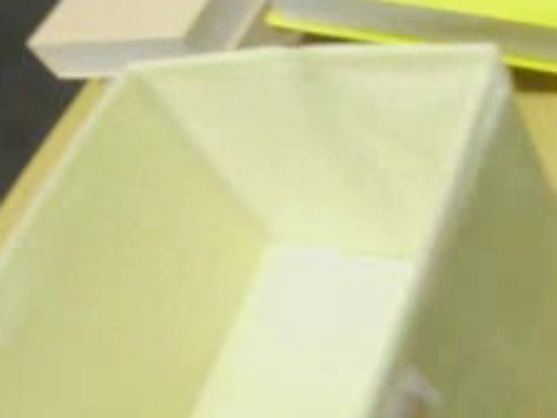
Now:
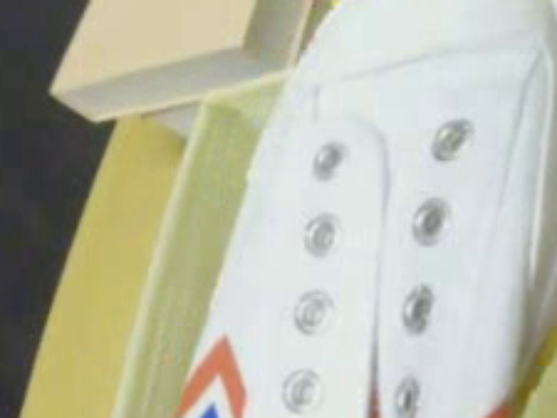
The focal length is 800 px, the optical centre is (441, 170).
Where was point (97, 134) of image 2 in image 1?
[65, 89]
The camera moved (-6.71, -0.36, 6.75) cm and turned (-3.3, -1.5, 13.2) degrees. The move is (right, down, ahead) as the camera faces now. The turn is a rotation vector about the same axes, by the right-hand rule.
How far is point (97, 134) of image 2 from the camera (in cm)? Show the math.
Match in image 1: (65, 89)
Lens distortion: too large to triangulate
Depth ≈ 89.8 cm
